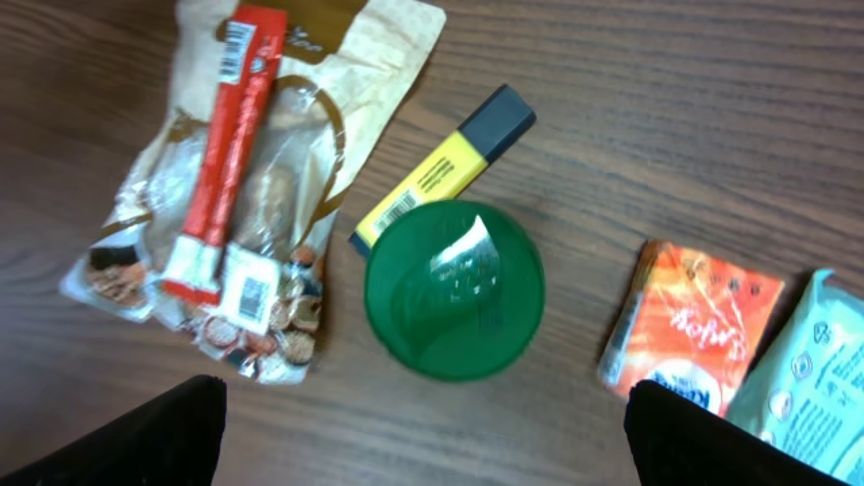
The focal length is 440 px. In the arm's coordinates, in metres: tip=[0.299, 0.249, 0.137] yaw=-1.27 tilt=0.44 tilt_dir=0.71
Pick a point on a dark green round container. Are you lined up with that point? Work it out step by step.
Dark green round container: at (469, 351)
Where the gripper would land: (459, 335)
Offset right in the picture ~ 0.004 m
Offset up in the picture ~ -0.005 m
Picture right, in the arm's axes = (cos(yaw), sin(yaw)) = (cos(-1.27), sin(-1.27)) = (0.296, -0.955)
Picture up, in the arm's axes = (-sin(yaw), cos(yaw)) = (0.955, 0.296)
Move = offset right * picture right + offset up * picture up = 0.004 * (0.296, -0.955) + (-0.005) * (0.955, 0.296) = (-0.004, -0.005) m
New position = tip + move = (0.299, 0.249) + (-0.004, -0.005) = (0.295, 0.244) m
Length of the move = sqrt((-0.004)**2 + (-0.005)**2) = 0.006 m
Lined up (within 0.02 m)? 0.006 < 0.02, so yes
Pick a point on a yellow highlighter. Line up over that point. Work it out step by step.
Yellow highlighter: at (502, 119)
Where the gripper would land: (459, 335)
Offset right in the picture ~ 0.013 m
Offset up in the picture ~ 0.091 m
Picture right, in the arm's axes = (cos(yaw), sin(yaw)) = (cos(-1.27), sin(-1.27)) = (0.296, -0.955)
Picture up, in the arm's axes = (-sin(yaw), cos(yaw)) = (0.955, 0.296)
Move = offset right * picture right + offset up * picture up = 0.013 * (0.296, -0.955) + 0.091 * (0.955, 0.296) = (0.091, 0.015) m
New position = tip + move = (0.299, 0.249) + (0.091, 0.015) = (0.390, 0.264) m
Length of the move = sqrt(0.091**2 + 0.015**2) = 0.092 m
Lined up before the move (within 0.02 m)? 0.092 >= 0.02, so no
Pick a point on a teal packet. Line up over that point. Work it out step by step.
Teal packet: at (797, 407)
Where the gripper would land: (459, 335)
Offset right in the picture ~ 0.139 m
Offset up in the picture ~ -0.037 m
Picture right, in the arm's axes = (cos(yaw), sin(yaw)) = (cos(-1.27), sin(-1.27)) = (0.296, -0.955)
Picture up, in the arm's axes = (-sin(yaw), cos(yaw)) = (0.955, 0.296)
Move = offset right * picture right + offset up * picture up = 0.139 * (0.296, -0.955) + (-0.037) * (0.955, 0.296) = (0.006, -0.144) m
New position = tip + move = (0.299, 0.249) + (0.006, -0.144) = (0.305, 0.105) m
Length of the move = sqrt(0.006**2 + (-0.144)**2) = 0.144 m
Lined up before the move (within 0.02 m)? 0.144 >= 0.02, so no
